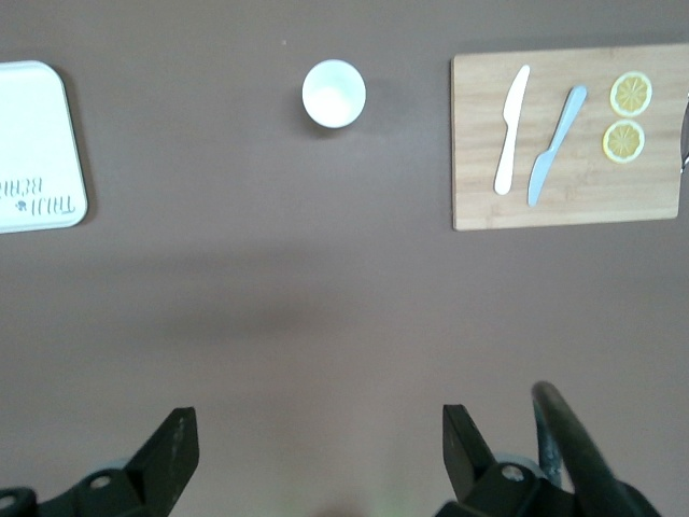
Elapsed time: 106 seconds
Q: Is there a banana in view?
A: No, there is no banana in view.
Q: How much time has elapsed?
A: 106 seconds
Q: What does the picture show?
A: A robot gripper is above a grey surface with a white tray, a small white cup, and a wooden board holding two knives and two lemon slices.
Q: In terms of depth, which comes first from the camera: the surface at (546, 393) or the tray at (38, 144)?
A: The surface at (546, 393).
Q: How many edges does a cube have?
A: 12 edges
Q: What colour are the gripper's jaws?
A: Black
